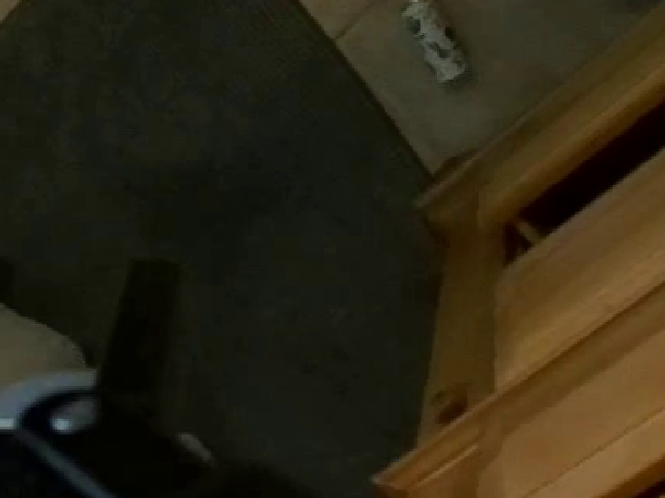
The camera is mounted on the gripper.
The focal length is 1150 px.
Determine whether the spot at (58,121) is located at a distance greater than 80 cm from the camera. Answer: Yes.
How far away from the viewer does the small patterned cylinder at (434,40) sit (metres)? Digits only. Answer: 1.344
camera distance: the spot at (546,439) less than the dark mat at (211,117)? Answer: Yes.
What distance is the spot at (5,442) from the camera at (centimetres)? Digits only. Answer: 11.6
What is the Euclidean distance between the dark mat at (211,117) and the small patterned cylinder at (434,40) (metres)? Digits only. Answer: 0.300
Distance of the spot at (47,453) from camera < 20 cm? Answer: Yes.
